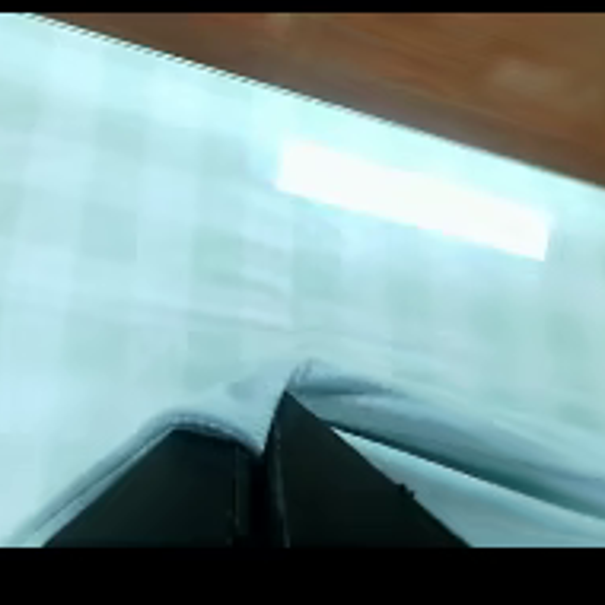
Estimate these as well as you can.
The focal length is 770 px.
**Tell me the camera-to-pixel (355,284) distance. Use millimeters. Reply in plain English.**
570 mm.

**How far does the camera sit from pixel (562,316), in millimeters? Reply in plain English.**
I'd estimate 648 mm.

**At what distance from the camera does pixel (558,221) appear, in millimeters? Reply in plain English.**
Somewhere near 689 mm.

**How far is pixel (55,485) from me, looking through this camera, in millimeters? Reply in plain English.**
Maybe 427 mm.

